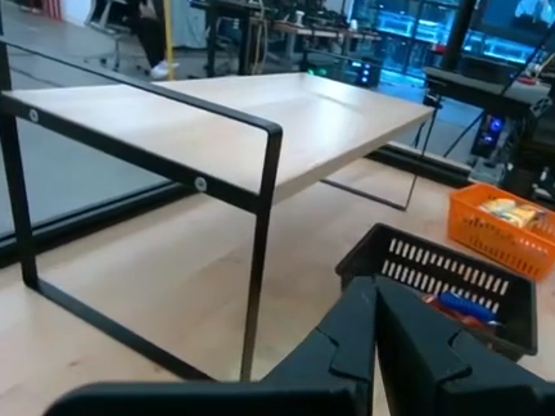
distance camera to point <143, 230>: 45.8cm
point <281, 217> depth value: 52.8cm
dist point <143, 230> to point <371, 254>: 24.0cm
